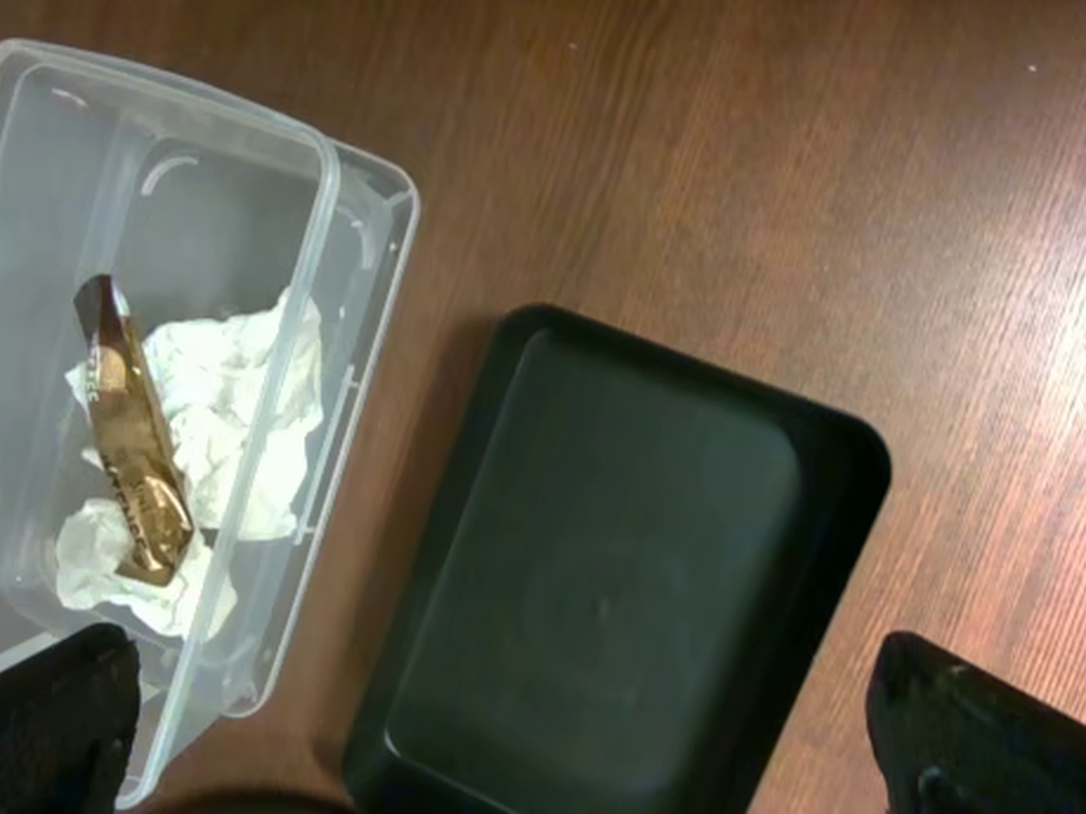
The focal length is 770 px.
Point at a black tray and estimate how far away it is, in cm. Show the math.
Position in the image: (659, 496)
Edge pixels: (421, 545), (801, 682)
Size in the image = √((801 - 421)² + (682 - 545)²) = 404 px
Real size ≈ 20.0 cm
Depth = focal length × real size / size in the image = 770 × 20.0 / 404 = 38.1 cm
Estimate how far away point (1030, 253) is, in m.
0.346
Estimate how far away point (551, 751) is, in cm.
40.1
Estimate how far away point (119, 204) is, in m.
0.438
